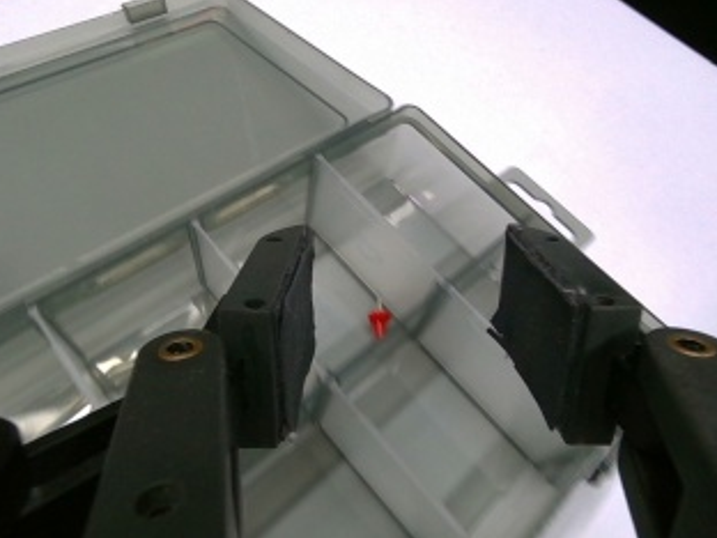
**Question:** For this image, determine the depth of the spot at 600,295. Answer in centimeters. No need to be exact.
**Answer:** It's about 8 cm away.

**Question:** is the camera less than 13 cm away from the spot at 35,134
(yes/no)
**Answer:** no

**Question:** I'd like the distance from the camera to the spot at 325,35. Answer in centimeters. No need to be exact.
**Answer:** About 27 cm.

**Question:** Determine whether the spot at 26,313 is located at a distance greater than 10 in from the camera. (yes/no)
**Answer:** no

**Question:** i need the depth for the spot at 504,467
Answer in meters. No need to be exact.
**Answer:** Its depth is about 0.17 m.

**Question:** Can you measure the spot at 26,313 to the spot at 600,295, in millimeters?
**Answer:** Around 138 mm.

